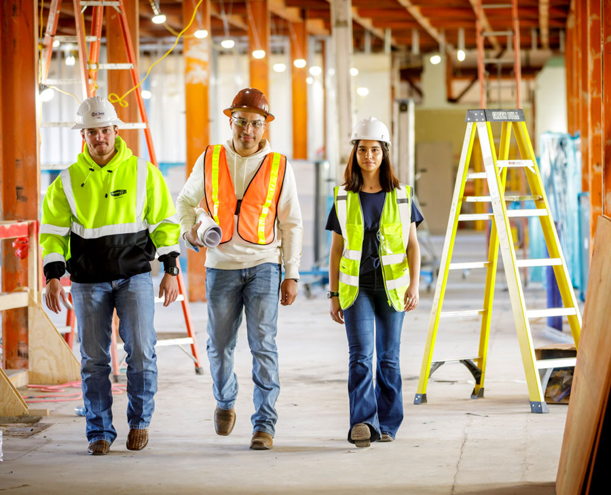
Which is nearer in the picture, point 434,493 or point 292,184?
point 434,493

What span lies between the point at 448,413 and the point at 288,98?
24.6 meters

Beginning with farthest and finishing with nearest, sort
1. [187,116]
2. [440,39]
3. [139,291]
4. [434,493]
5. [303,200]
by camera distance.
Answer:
[440,39] → [303,200] → [187,116] → [139,291] → [434,493]

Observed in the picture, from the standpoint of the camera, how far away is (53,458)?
777 centimetres

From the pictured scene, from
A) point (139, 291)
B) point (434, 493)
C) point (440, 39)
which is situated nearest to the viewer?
point (434, 493)

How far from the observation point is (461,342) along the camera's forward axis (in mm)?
14279

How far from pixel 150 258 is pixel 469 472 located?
6.96 feet

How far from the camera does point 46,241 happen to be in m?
7.67

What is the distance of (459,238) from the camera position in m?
42.2

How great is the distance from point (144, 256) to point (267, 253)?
0.67 metres

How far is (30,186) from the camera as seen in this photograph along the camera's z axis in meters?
11.5

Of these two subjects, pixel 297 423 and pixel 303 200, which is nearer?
pixel 297 423

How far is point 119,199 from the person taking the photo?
25.3 ft

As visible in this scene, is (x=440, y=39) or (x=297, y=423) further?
(x=440, y=39)

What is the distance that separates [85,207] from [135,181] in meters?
0.32

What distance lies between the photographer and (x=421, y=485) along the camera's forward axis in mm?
6749

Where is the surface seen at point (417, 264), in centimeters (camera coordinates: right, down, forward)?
(62, 9, 801)

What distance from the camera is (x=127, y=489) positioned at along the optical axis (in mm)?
6749

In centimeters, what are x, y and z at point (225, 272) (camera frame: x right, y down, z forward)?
(-44, 14, 788)

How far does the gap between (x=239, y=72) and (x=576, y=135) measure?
13.9 meters

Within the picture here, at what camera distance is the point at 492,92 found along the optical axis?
39050 millimetres

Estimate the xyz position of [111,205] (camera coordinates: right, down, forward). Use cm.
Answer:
(-103, -23, 768)

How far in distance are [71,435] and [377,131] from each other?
2.63 metres
